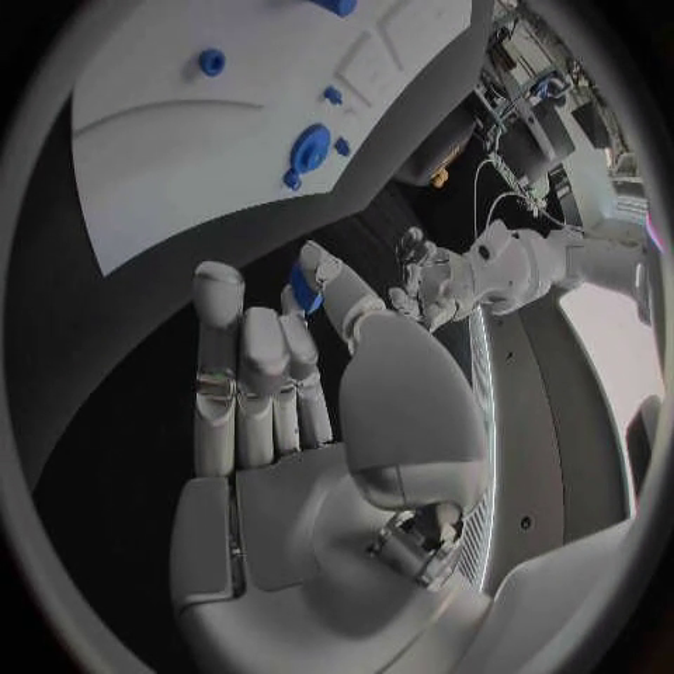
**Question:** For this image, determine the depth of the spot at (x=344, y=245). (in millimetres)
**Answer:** about 1049 millimetres

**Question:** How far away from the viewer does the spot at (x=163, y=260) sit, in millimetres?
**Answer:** about 155 millimetres

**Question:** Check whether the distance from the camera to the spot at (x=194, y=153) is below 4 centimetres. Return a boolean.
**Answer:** false

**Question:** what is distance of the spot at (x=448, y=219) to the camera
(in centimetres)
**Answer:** about 212.5 centimetres

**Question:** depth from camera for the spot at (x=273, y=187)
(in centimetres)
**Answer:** about 21.4 centimetres

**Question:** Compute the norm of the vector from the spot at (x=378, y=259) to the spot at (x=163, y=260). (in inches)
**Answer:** about 48.6 inches

